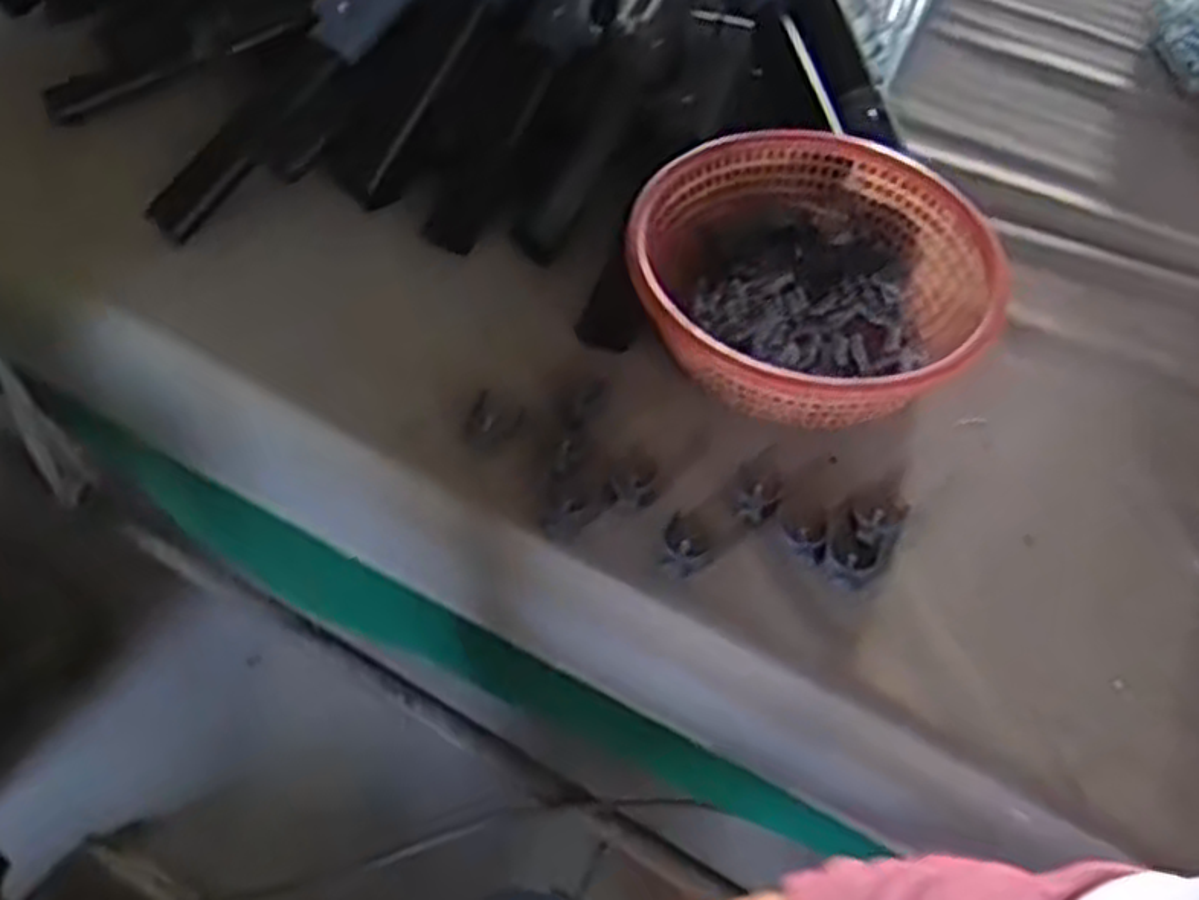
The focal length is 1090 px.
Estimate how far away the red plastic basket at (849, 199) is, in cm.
93.0
